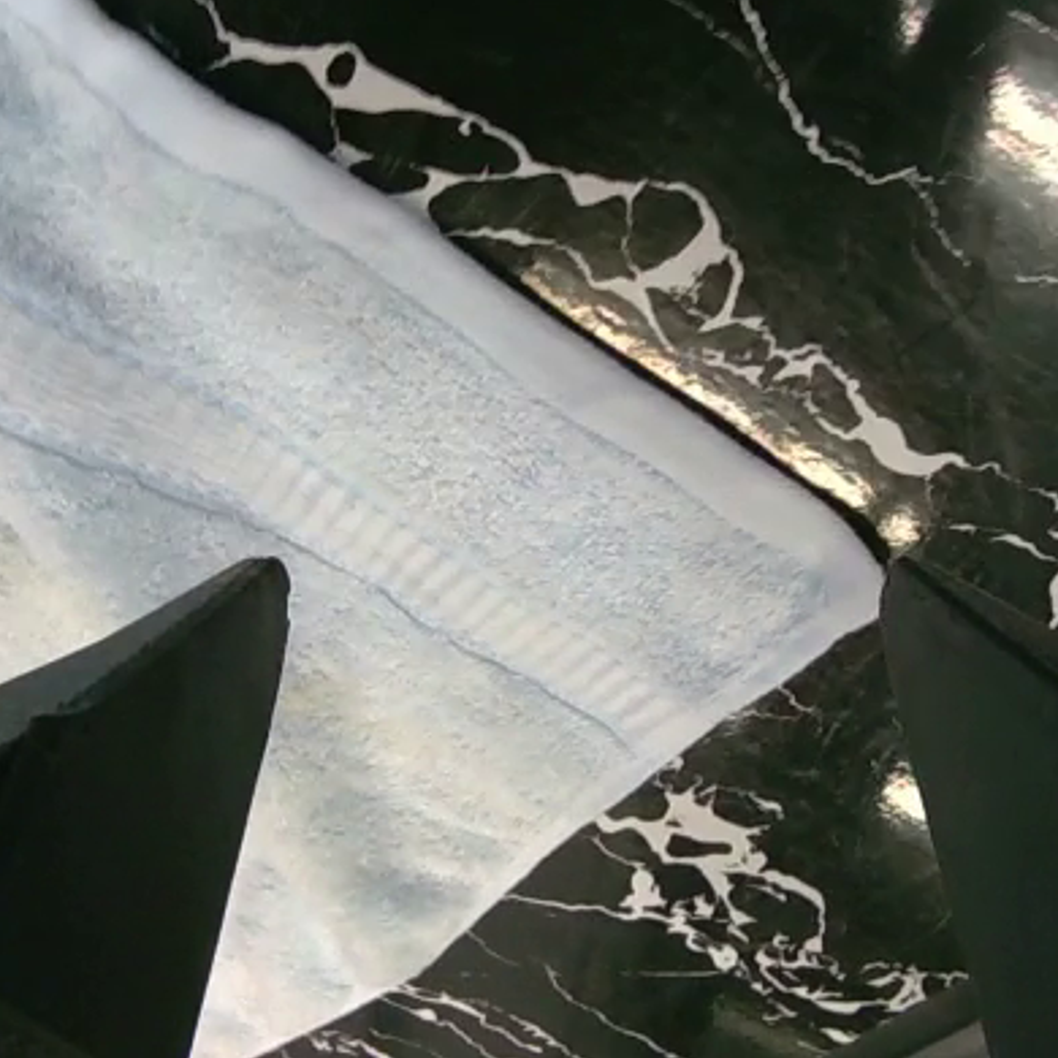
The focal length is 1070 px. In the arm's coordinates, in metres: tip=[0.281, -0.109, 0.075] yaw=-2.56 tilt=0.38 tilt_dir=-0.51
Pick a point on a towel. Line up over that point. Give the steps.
Towel: pixel (74, 345)
Going straight down, the gripper lands at: (646, 373)
Offset right in the image ≈ -0.121 m
Offset up in the image ≈ -0.003 m
Image right, in the arm's axes = (cos(yaw), sin(yaw)) = (cos(-2.56), sin(-2.56)) = (-0.836, -0.549)
Image up, in the arm's axes = (-sin(yaw), cos(yaw)) = (0.549, -0.836)
Move = offset right * image right + offset up * image up = -0.121 * (-0.836, -0.549) + (-0.003) * (0.549, -0.836) = (0.100, 0.069) m
Goal = tip + move = (0.281, -0.109) + (0.100, 0.069) = (0.381, -0.040) m
Length of the move = sqrt(0.100^2 + 0.069^2) = 0.121 m
Lined up before the move (within 0.02 m)? 0.121 >= 0.02, so no
